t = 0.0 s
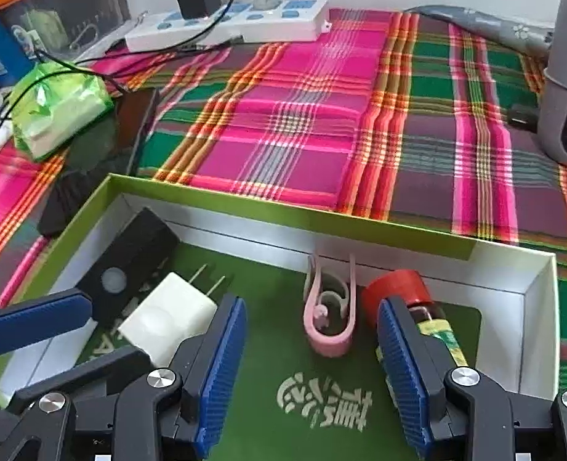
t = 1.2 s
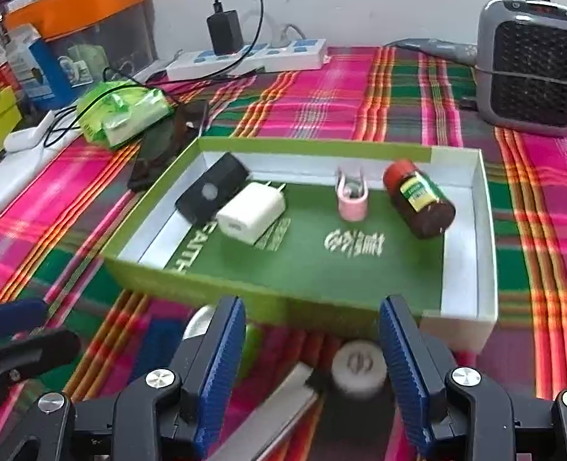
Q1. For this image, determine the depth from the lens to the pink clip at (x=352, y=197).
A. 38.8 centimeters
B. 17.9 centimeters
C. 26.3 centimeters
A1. C. 26.3 centimeters

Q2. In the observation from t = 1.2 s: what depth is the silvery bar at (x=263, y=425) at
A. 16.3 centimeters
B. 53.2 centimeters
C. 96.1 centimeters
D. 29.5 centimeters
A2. A. 16.3 centimeters

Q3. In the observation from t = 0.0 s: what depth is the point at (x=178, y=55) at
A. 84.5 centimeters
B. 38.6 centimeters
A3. B. 38.6 centimeters

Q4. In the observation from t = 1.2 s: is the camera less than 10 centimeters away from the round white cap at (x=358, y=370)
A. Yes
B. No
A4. B. No

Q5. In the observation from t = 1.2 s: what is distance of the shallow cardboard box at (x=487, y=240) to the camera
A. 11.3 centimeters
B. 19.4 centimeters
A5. B. 19.4 centimeters

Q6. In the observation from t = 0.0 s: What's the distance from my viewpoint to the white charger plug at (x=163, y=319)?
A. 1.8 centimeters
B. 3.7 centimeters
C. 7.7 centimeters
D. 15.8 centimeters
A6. D. 15.8 centimeters

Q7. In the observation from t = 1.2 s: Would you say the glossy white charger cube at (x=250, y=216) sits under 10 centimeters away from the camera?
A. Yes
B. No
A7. B. No

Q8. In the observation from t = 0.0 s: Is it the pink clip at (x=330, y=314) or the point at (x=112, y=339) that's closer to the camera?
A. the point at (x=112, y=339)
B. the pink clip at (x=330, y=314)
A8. B. the pink clip at (x=330, y=314)

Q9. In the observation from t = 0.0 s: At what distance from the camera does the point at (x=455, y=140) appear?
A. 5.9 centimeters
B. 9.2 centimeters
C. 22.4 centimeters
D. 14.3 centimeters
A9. C. 22.4 centimeters

